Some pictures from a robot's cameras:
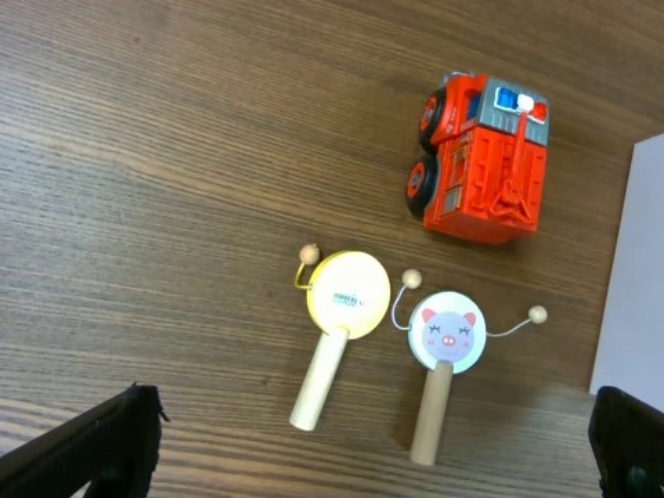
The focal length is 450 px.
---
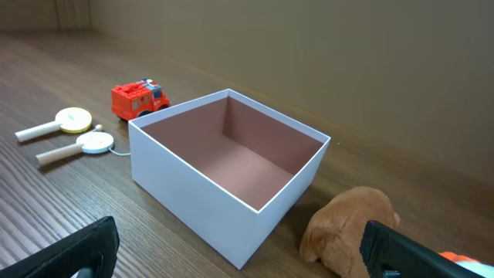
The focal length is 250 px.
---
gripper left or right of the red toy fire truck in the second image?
Right
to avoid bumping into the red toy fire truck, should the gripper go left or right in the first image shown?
Left
